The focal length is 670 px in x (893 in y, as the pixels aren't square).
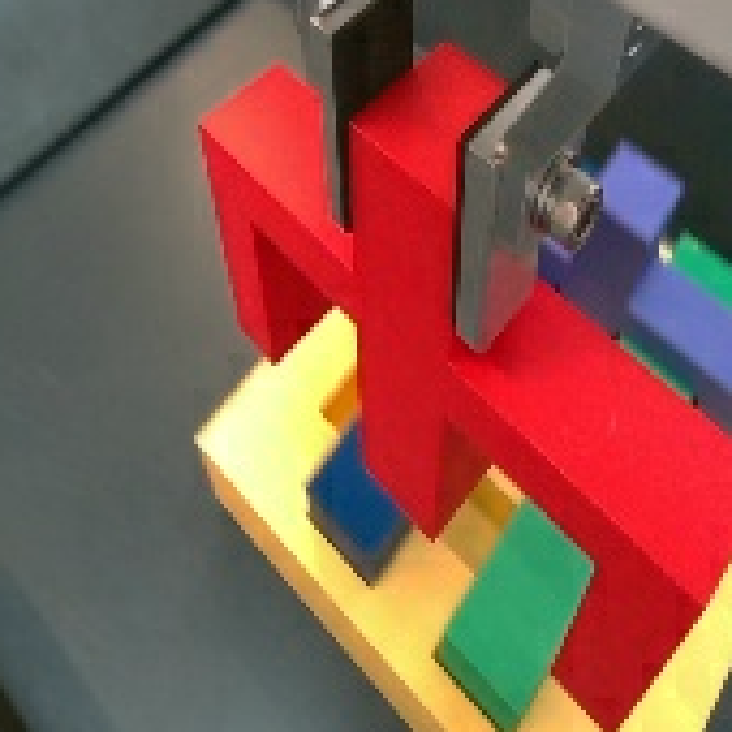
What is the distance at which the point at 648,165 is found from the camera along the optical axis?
28.8 centimetres

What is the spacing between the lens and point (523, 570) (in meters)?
0.26

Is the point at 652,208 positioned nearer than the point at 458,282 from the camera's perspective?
No

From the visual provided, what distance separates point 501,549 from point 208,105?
1.124ft

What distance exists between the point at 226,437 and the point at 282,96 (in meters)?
0.15

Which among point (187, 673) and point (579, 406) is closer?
point (579, 406)

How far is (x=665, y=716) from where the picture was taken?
265mm

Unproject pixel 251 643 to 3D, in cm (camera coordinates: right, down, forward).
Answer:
(-5.7, 10.4, 33.5)

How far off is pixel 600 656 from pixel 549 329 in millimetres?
61

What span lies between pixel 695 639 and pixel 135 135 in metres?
0.42

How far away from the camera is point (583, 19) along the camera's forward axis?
0.10 meters

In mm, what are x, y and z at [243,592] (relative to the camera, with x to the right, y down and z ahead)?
(-63, 88, 346)

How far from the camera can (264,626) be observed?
13.32 inches

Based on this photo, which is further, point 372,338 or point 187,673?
point 187,673

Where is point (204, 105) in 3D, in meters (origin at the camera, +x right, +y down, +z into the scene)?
(-0.116, -0.141, 0.492)

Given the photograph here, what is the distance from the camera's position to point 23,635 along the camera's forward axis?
0.34 metres

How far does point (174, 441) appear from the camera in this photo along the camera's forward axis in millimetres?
382

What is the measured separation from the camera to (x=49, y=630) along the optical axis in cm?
33.9

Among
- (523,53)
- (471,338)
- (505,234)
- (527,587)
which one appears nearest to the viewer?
(505,234)

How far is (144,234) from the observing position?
44.3 cm

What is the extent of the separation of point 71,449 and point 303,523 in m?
0.16

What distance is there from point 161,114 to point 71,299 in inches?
5.08

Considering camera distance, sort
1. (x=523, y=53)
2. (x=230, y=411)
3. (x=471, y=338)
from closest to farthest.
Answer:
(x=471, y=338), (x=230, y=411), (x=523, y=53)
